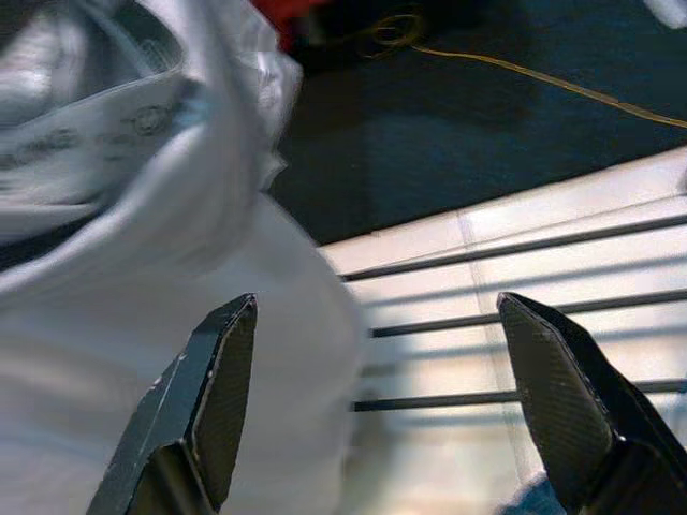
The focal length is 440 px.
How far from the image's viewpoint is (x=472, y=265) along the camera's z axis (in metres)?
0.79

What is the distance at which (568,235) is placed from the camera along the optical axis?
0.74m

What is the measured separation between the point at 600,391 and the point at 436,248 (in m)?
0.78

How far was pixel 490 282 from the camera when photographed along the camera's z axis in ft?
2.51

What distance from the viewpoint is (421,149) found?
964mm

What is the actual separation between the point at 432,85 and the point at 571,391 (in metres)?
1.06

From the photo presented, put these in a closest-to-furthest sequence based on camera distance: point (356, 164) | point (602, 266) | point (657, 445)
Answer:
point (657, 445), point (602, 266), point (356, 164)

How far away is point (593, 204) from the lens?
0.76 metres

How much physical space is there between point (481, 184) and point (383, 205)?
0.708 feet

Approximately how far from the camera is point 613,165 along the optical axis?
797mm

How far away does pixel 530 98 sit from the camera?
2.993 feet

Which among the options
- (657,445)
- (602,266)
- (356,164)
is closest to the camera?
(657,445)

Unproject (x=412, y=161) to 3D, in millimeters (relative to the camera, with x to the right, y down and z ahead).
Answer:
(151, -205, 973)

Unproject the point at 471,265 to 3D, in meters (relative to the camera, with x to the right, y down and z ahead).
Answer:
(0.232, 0.024, 0.795)

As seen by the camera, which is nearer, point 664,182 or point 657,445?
point 657,445

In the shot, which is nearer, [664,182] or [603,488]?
[603,488]

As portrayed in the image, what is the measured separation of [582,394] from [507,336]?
0.04m

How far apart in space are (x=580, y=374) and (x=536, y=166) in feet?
2.94

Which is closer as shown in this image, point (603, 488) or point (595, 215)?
point (603, 488)

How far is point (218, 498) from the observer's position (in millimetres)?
80

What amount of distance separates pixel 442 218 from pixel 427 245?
7.0cm

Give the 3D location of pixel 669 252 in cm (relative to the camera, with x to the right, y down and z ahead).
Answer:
(50.4, 0.0, 67.1)

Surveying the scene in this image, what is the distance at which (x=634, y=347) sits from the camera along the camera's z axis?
24.38 inches
